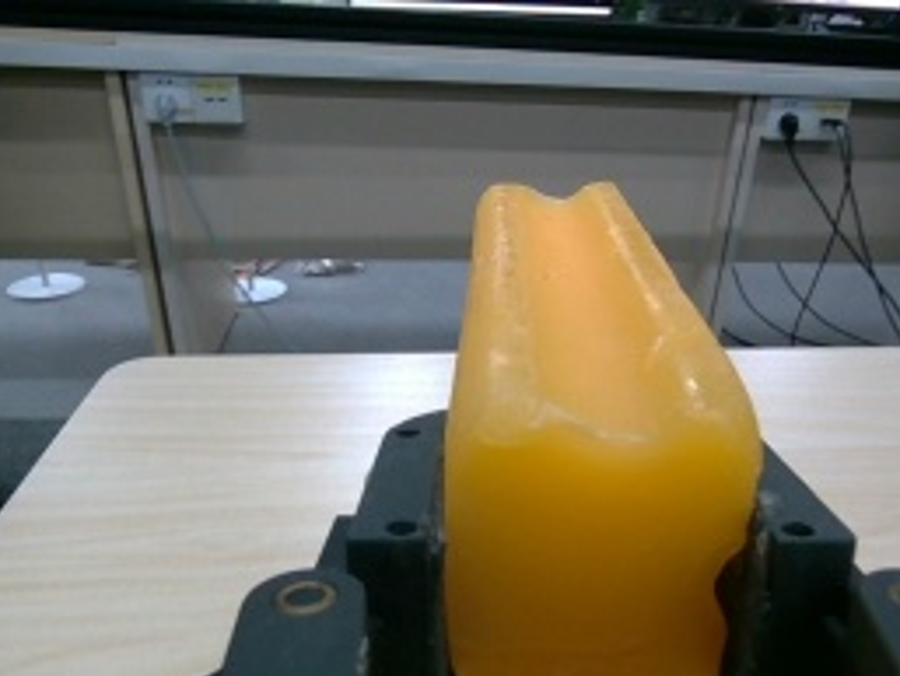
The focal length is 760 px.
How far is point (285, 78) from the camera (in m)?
1.269
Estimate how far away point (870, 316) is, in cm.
176.2
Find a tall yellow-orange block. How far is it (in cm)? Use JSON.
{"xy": [604, 443], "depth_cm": 7.1}
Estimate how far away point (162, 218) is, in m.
1.337
